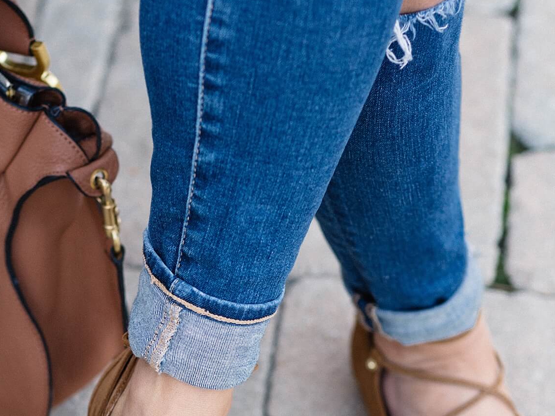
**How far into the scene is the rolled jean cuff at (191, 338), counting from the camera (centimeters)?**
About 82.8 centimeters

